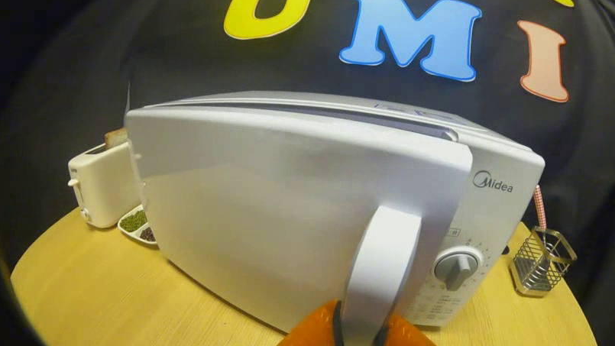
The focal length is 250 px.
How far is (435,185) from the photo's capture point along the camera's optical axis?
92 millimetres

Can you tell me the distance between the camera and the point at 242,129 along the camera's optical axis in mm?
131

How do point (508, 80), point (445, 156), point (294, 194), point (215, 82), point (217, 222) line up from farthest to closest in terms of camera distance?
point (215, 82)
point (508, 80)
point (217, 222)
point (294, 194)
point (445, 156)

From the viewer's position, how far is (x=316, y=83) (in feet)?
1.976

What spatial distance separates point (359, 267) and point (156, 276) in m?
0.332

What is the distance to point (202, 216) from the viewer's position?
0.182 metres

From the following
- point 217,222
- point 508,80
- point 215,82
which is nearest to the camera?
point 217,222

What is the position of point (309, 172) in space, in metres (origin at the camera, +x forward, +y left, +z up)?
(0.117, -0.001, 0.000)

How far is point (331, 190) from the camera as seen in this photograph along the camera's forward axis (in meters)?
0.114

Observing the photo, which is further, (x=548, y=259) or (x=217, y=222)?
(x=548, y=259)

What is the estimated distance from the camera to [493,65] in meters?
0.436

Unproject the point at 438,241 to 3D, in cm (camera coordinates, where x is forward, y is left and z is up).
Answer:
(9.8, -5.9, -3.5)

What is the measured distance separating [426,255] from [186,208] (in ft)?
0.602

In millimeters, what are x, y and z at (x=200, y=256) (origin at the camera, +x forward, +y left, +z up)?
(219, 109, -87)

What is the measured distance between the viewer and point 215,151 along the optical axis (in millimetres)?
147

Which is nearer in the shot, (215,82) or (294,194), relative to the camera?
(294,194)

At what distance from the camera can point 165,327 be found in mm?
201

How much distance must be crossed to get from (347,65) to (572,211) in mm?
728

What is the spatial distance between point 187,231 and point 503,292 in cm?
41.4

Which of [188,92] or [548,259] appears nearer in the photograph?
[548,259]

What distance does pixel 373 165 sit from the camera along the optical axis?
10.1cm

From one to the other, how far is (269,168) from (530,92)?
67.6 cm

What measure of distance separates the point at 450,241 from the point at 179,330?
29.7 cm
